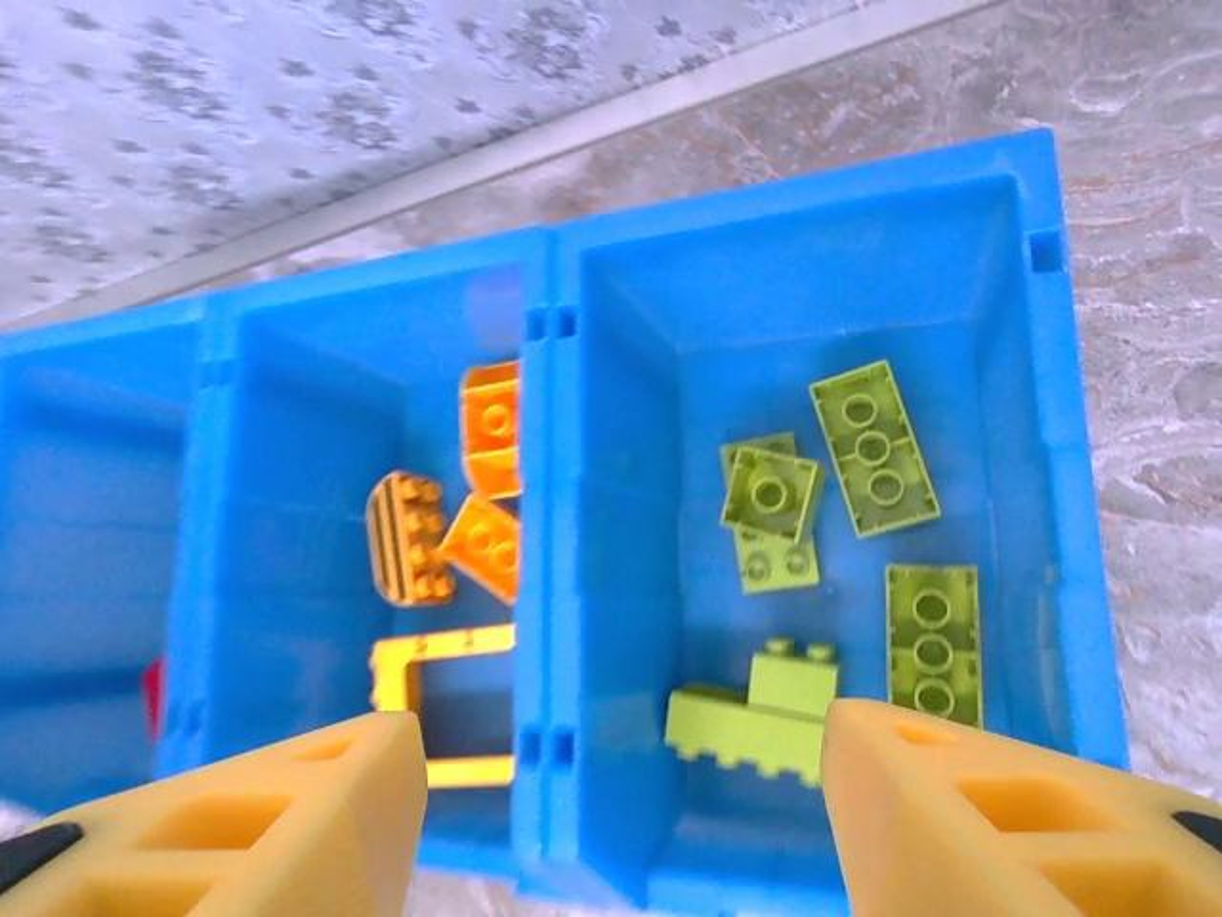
what length is the green brick at <863, 419>
Measure in centimetres. No need to be exact. Digits only. Answer: 6
Confirm or deny: the green brick at <863, 419> is wider than 2 centimetres. Answer: Yes
Estimate the camera's range to the blue bin at <197, 447>. Measure in centimetres. No need to be exact. Digits only. Answer: 30
I want to know how far the green brick at <863, 419> is from the camera. Measure in centimetres. No need to be exact. Digits only. Answer: 30
From the blue bin at <197, 447>, how far is the green brick at <863, 419>? Measure in centimetres. No need to be exact. Digits only. Answer: 27
